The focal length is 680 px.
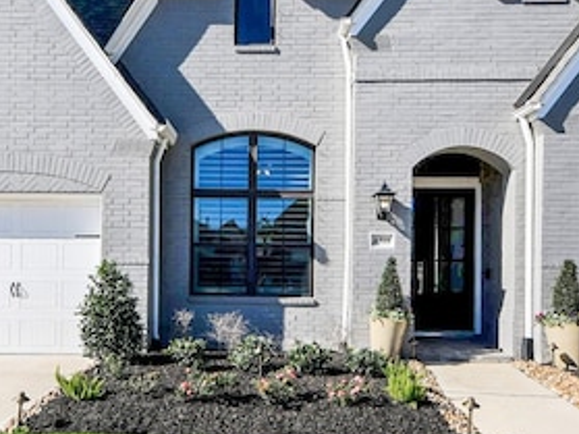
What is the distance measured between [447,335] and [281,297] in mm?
3078

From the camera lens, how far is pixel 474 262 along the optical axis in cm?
1158

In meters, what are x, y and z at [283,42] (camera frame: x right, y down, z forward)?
(-0.11, -2.71, 10.45)

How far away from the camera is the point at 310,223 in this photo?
10535 millimetres

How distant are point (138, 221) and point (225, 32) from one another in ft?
10.7

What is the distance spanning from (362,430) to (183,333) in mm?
4379

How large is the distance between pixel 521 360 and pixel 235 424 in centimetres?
498

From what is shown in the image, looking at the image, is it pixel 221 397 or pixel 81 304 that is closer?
pixel 221 397

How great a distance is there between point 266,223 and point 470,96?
3563mm

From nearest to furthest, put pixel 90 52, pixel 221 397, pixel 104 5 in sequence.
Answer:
pixel 221 397, pixel 90 52, pixel 104 5

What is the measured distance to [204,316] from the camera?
34.0ft

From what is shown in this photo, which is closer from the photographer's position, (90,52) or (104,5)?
(90,52)

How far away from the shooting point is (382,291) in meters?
9.69

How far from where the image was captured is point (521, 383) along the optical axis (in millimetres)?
8743

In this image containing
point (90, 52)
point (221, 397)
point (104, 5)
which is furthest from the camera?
point (104, 5)

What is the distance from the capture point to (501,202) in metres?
10.6

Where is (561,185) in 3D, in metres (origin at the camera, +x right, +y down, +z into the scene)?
(3.75, -0.44, 9.64)

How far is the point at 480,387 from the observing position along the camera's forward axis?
848 cm

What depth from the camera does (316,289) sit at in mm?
10424

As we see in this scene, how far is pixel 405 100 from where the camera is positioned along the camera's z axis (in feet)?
32.8

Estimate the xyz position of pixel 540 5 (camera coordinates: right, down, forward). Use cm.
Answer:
(369, -313, 1013)

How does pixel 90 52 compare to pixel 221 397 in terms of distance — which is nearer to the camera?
pixel 221 397

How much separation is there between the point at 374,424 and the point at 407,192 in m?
4.20
